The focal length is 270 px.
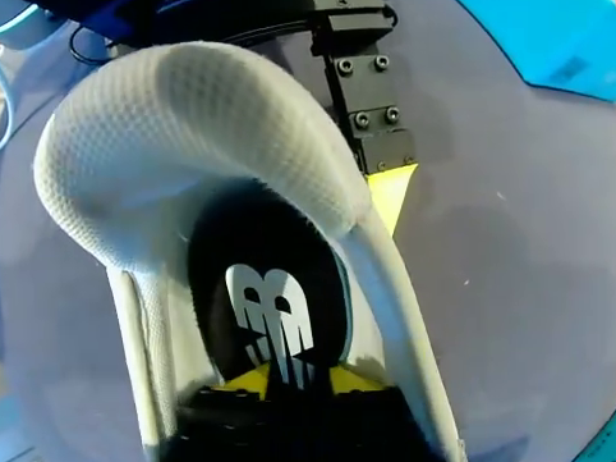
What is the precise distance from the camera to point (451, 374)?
124 millimetres

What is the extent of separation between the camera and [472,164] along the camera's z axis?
141 mm

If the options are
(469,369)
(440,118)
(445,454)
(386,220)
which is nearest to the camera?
(445,454)

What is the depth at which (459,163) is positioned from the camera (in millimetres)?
141

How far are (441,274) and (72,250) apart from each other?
0.807 feet

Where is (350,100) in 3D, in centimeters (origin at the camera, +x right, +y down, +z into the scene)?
(1.5, -4.5, 8.4)

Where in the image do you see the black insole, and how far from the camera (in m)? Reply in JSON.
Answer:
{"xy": [269, 302], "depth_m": 0.108}

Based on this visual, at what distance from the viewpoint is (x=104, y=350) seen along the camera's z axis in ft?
0.428

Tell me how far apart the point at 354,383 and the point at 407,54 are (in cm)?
20.3

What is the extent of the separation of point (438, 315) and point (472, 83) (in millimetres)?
166

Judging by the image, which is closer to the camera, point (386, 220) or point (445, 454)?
point (445, 454)

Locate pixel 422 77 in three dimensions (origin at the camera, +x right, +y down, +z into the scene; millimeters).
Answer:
(77, -107, 151)

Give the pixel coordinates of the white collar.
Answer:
(194, 129)

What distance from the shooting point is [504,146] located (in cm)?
14.3

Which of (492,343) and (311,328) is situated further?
(492,343)

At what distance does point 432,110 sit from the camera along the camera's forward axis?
14.7 cm

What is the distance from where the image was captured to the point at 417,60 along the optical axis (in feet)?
0.502

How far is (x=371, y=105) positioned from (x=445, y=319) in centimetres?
11.5

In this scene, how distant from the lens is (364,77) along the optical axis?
3.23 inches
